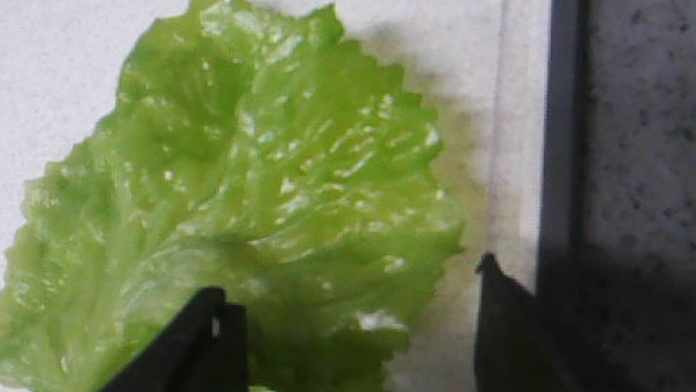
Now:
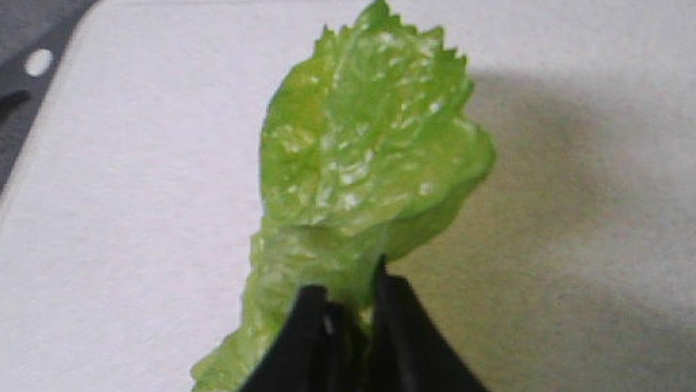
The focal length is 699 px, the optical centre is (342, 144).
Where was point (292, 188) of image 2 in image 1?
moved
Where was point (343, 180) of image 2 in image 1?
moved
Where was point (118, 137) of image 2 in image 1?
out of view
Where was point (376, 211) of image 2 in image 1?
moved
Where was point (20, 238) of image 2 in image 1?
out of view
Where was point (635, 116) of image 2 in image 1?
[392, 32]
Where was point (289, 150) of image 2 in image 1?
moved
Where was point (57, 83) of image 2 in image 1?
out of view
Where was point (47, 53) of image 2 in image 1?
out of view
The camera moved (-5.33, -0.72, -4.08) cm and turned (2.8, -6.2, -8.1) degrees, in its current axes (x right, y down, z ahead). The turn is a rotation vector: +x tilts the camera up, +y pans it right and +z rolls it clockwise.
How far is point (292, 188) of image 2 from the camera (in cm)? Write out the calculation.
Same point in image 1: it moved, so can't triangulate
Depth by eye ~ 15.8 cm
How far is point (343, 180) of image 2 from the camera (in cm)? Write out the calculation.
Same point in image 1: it moved, so can't triangulate
Depth by eye ~ 14.8 cm
